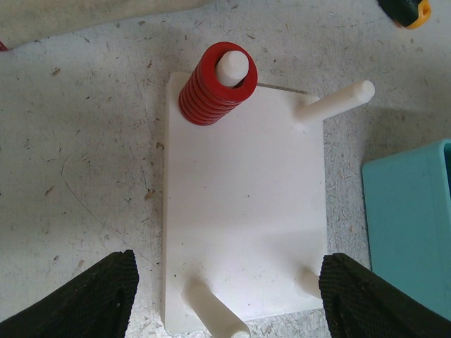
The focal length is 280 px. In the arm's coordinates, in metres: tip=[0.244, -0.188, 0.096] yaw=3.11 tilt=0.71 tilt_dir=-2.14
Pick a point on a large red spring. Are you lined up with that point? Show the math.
Large red spring: pixel (206, 100)
Going straight down, the gripper lands at: (182, 245)
Offset right in the picture ~ 0.001 m
Offset up in the picture ~ 0.074 m
Picture right, in the arm's axes = (cos(yaw), sin(yaw)) = (cos(3.11), sin(3.11)) = (-1.000, 0.032)
Picture up, in the arm's axes = (-sin(yaw), cos(yaw)) = (-0.032, -1.000)
Move = offset right * picture right + offset up * picture up = 0.001 * (-1.000, 0.032) + 0.074 * (-0.032, -1.000) = (-0.003, -0.074) m
Target = tip + move = (0.244, -0.188) + (-0.003, -0.074) = (0.241, -0.262) m
Distance to move = sqrt((-0.003)**2 + (-0.074)**2) = 0.074 m
Lined up (within 0.02 m)? 0.074 >= 0.02, so no
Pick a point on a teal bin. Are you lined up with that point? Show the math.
Teal bin: pixel (406, 184)
Going straight down, the gripper lands at: (182, 245)
Offset right in the picture ~ 0.164 m
Offset up in the picture ~ 0.039 m
Picture right, in the arm's axes = (cos(yaw), sin(yaw)) = (cos(3.11), sin(3.11)) = (-1.000, 0.032)
Picture up, in the arm's axes = (-sin(yaw), cos(yaw)) = (-0.032, -1.000)
Move = offset right * picture right + offset up * picture up = 0.164 * (-1.000, 0.032) + 0.039 * (-0.032, -1.000) = (-0.165, -0.034) m
Target = tip + move = (0.244, -0.188) + (-0.165, -0.034) = (0.079, -0.222) m
Distance to move = sqrt((-0.165)**2 + (-0.034)**2) = 0.168 m
Lined up (within 0.02 m)? 0.168 >= 0.02, so no
